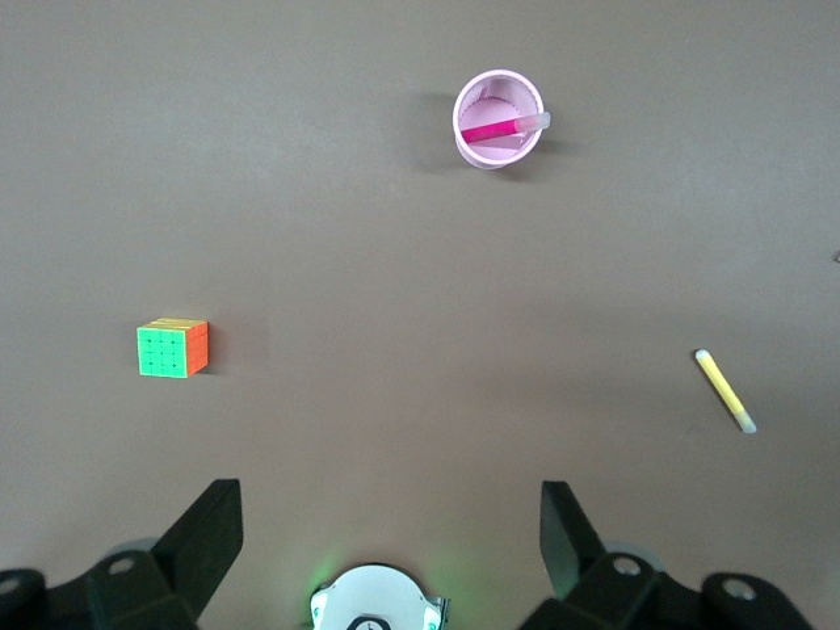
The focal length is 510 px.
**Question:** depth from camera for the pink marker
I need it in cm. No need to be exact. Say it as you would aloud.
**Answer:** fifty centimetres

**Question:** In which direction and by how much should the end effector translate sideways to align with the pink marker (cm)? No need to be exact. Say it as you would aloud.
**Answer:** right: eleven centimetres

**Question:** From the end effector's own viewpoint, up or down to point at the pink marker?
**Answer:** up

